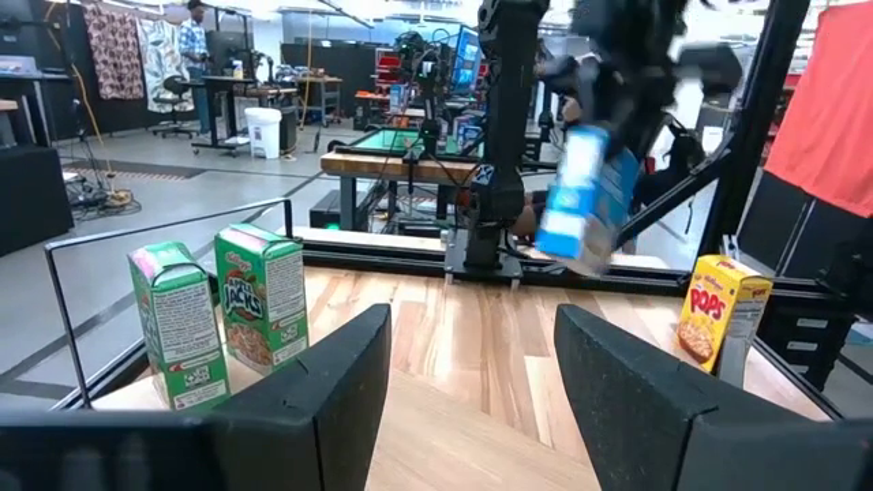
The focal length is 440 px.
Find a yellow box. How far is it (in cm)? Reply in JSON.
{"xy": [729, 288], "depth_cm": 50.1}
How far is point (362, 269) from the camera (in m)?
0.747
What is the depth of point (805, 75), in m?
3.013
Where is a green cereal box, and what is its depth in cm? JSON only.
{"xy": [171, 280], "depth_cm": 30.1}
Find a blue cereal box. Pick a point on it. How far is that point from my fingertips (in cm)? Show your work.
Where the fingertips would meet: pixel (480, 326), depth ≈ 11.0 cm
Blue cereal box: pixel (589, 195), depth ≈ 38.7 cm
Ahead = object depth - fingertip depth = 38.7 - 11.0 = 27.7 cm
Right of the fingertips ≈ 12.2 cm
Down from the fingertips ≈ -6.6 cm
Total distance = √(ahead² + right² + down²) = √(27.7² + 12.2² + (-6.6)²) = 31.0 cm
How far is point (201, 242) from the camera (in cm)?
290.0
